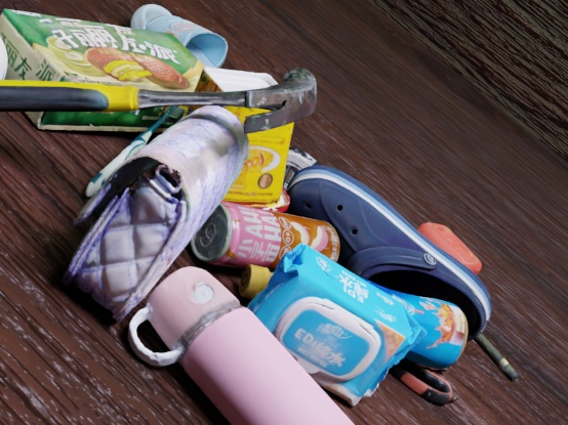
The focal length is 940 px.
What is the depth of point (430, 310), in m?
0.835
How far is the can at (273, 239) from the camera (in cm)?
87.9
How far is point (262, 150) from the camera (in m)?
0.853
